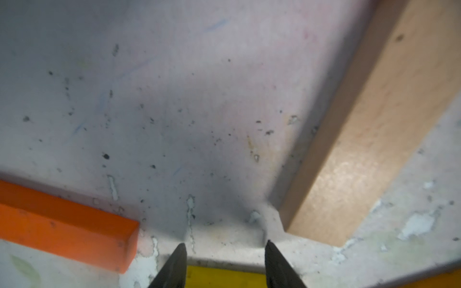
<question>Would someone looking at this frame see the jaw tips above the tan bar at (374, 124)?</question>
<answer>No.</answer>
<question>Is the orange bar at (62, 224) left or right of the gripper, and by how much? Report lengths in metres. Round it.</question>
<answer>Approximately 0.09 metres left.</answer>
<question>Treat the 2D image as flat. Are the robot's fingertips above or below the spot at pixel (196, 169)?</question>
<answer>The robot's fingertips appear below the spot at pixel (196, 169) in the 2D image.</answer>
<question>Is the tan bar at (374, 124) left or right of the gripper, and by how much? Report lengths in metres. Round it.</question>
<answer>Approximately 0.05 metres right.</answer>
